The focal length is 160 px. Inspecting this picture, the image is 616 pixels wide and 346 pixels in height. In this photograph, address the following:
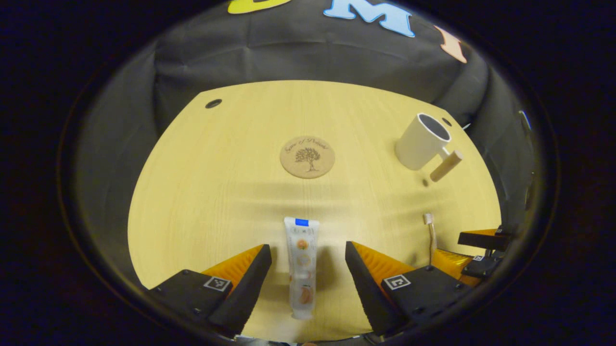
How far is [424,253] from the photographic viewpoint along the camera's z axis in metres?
0.174

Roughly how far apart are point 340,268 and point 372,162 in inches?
8.23

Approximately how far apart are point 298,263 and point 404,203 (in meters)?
0.199

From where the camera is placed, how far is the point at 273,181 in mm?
230

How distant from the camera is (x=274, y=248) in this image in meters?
0.177

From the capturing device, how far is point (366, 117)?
1.143 feet

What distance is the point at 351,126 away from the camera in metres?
0.317

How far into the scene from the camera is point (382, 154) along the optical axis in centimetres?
27.8

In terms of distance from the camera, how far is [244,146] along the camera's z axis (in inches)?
10.37

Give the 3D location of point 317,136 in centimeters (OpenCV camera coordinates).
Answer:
(1.8, -9.1, 28.9)

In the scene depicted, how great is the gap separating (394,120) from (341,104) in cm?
16.1

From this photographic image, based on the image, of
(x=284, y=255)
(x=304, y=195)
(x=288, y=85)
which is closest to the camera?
(x=284, y=255)

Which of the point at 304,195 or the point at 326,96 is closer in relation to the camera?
the point at 304,195

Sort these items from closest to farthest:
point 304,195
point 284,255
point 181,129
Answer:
1. point 284,255
2. point 304,195
3. point 181,129

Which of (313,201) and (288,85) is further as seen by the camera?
(288,85)

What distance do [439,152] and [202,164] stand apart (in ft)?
1.425

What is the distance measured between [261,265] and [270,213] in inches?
3.89

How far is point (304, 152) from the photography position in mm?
264

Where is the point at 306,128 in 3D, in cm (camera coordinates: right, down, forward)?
(-0.3, -11.3, 29.9)

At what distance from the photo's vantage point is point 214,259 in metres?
0.157

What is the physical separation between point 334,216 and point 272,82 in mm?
520

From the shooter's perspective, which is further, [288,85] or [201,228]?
[288,85]

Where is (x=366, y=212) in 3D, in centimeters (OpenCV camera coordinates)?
(8.7, 6.0, 21.3)
